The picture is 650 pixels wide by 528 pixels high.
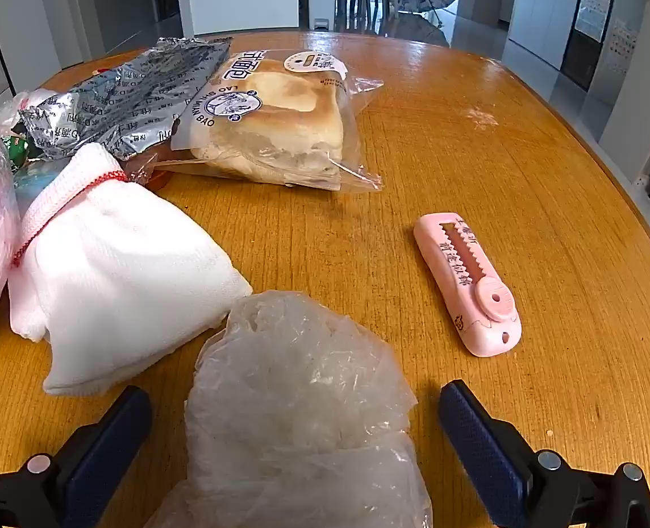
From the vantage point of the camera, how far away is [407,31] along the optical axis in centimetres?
280.4

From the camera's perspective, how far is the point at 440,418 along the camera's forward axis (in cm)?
10.1

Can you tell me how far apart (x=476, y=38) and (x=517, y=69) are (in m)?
0.88

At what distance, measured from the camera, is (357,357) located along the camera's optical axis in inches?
3.51

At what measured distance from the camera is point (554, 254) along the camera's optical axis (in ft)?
0.52

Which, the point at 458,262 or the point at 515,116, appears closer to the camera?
the point at 458,262

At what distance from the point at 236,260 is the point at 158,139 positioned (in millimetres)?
67

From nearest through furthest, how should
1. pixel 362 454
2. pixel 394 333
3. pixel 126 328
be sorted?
pixel 362 454, pixel 126 328, pixel 394 333

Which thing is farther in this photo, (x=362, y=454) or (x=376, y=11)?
(x=376, y=11)

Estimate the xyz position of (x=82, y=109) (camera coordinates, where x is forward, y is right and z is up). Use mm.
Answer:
(144, -130, 89)

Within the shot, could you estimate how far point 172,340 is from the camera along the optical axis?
9.9 cm

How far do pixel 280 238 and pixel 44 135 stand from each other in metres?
0.14

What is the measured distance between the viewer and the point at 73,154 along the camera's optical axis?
0.13 meters

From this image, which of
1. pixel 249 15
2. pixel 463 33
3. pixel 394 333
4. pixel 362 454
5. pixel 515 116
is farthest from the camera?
pixel 463 33

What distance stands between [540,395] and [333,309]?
9.0 centimetres

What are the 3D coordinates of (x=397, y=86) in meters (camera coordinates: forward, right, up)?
(0.282, 0.068, 0.160)

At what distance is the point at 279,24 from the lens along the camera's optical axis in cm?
199.6

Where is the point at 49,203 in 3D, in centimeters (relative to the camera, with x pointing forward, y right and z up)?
(9.0, -9.3, 2.3)

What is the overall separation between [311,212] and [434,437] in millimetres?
110

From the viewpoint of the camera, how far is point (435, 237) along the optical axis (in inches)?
5.56

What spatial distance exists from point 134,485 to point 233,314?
0.215 feet

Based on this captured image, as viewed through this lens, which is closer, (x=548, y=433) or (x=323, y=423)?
(x=323, y=423)

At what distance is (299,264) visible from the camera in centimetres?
14.2
